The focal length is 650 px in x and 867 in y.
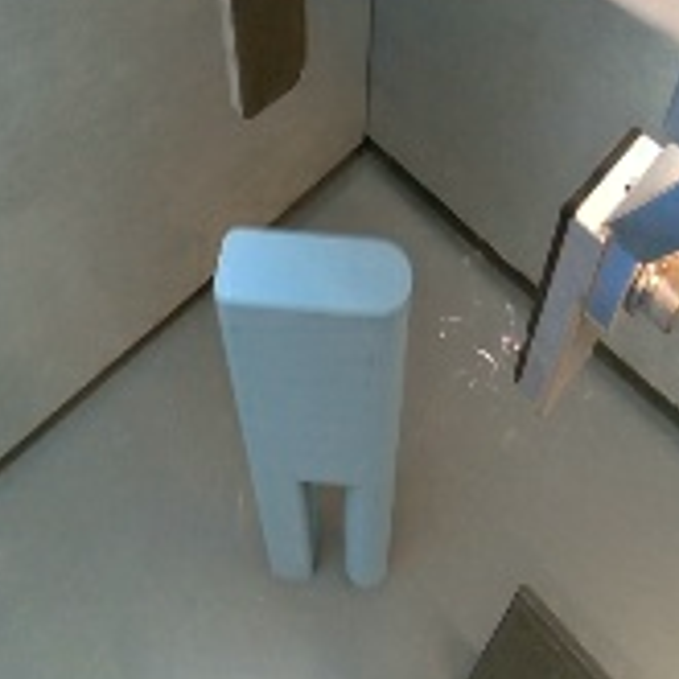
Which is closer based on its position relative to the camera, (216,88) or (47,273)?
(47,273)

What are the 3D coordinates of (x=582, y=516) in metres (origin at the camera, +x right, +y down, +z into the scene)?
(0.115, 0.063, 0.302)

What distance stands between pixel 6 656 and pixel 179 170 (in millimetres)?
195

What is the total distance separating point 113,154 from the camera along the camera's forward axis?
33.3 centimetres

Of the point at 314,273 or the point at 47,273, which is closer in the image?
the point at 314,273

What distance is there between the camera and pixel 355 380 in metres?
0.187

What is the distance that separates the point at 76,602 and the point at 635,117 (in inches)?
12.75

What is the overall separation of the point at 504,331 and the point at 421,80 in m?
0.129

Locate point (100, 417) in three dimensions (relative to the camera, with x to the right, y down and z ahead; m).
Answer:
(-0.122, 0.030, 0.331)

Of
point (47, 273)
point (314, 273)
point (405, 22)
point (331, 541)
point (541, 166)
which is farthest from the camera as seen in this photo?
point (405, 22)

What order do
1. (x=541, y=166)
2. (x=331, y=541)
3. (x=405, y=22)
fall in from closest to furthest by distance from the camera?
1. (x=331, y=541)
2. (x=541, y=166)
3. (x=405, y=22)

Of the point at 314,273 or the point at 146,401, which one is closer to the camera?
the point at 314,273

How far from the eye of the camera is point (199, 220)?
359 mm

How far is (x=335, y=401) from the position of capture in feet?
0.642

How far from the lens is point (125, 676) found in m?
0.274

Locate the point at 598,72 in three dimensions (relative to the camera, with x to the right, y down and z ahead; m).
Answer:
(0.137, -0.106, 0.337)

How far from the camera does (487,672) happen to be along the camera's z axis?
0.846 feet

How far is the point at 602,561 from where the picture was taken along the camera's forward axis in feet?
0.957

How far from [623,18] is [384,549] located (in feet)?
0.783

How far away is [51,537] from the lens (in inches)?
11.93

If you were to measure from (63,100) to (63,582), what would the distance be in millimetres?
174

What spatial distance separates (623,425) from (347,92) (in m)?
0.219

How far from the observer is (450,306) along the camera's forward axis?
36.0cm
